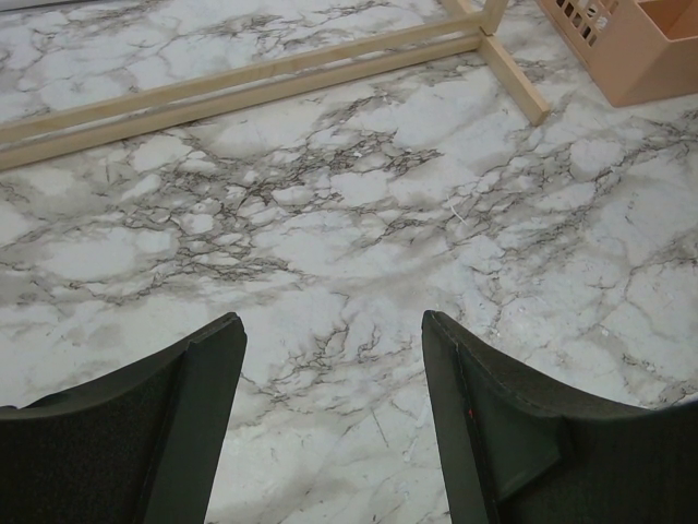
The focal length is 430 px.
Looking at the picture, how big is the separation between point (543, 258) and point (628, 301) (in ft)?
0.28

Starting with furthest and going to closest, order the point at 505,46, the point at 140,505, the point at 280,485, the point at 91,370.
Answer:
the point at 505,46
the point at 91,370
the point at 280,485
the point at 140,505

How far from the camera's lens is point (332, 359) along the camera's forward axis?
35.4cm

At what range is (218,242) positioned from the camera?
39.2cm

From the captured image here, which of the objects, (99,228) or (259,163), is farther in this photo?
(259,163)

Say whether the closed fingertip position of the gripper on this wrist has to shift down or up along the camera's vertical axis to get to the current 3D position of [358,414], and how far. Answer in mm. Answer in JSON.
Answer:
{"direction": "down", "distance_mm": 97}

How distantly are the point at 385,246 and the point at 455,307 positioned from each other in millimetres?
85

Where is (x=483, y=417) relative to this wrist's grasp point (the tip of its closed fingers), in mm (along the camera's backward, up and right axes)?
(66, -11, 33)

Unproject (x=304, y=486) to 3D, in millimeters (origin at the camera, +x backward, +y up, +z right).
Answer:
(-313, -161, -36)

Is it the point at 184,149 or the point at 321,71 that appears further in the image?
the point at 321,71

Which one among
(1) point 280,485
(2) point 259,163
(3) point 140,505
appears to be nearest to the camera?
(3) point 140,505

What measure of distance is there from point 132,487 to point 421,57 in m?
0.53

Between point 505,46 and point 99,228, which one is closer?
point 99,228

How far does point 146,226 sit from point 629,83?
0.54 m

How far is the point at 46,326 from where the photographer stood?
350 millimetres

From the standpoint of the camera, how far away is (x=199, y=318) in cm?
36.1

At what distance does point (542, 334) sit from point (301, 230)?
0.24 m

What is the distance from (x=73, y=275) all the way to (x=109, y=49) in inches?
11.33

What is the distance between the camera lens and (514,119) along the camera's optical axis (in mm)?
483

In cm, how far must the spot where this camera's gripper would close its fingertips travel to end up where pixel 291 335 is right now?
21.9

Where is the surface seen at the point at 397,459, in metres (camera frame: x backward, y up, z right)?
(-0.325, -0.146, 0.034)

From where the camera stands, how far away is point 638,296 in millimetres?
398

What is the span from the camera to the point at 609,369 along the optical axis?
0.37 meters

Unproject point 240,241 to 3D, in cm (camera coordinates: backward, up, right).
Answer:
(-39.5, 2.4, -10.4)

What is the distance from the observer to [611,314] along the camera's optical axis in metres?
0.39

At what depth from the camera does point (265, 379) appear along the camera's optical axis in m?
0.34

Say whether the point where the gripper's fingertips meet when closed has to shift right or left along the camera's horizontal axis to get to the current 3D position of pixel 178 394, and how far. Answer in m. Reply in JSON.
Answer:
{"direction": "left", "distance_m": 0.030}
